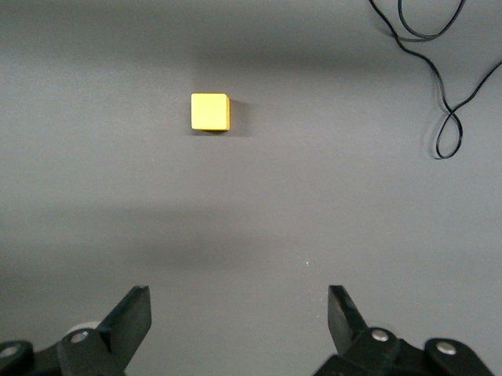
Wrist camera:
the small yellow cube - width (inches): 2
